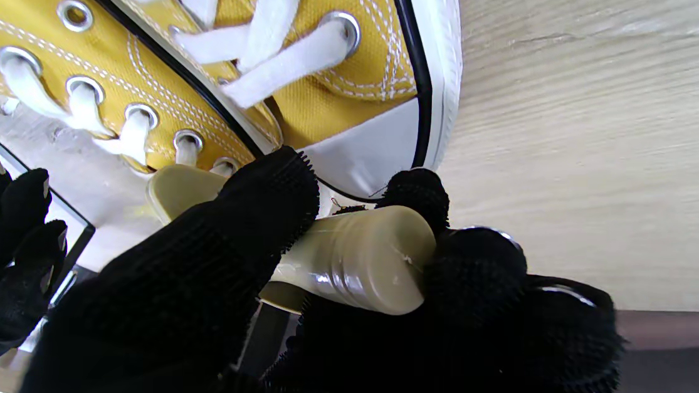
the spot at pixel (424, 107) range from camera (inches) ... 4.0
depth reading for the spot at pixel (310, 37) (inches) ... 3.3
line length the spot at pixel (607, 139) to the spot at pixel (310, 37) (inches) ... 5.3
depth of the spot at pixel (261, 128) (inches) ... 4.7
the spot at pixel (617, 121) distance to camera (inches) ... 5.4
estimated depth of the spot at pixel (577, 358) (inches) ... 2.5
